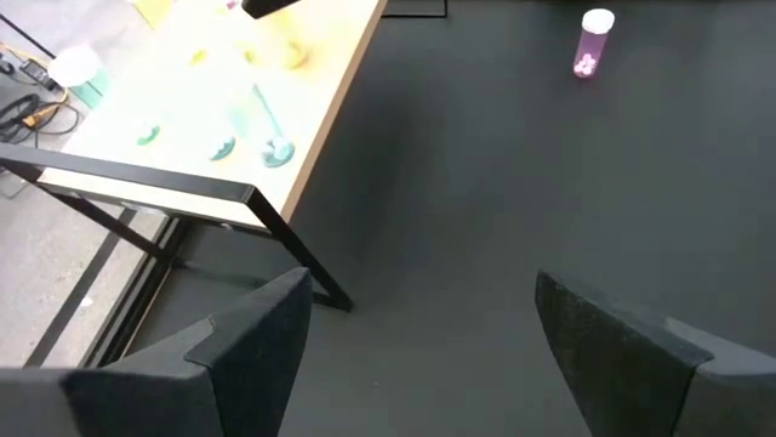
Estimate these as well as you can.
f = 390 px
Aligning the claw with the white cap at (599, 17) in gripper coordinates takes 19 cm to the right and 11 cm up.
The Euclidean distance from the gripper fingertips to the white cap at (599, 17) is 38 cm.
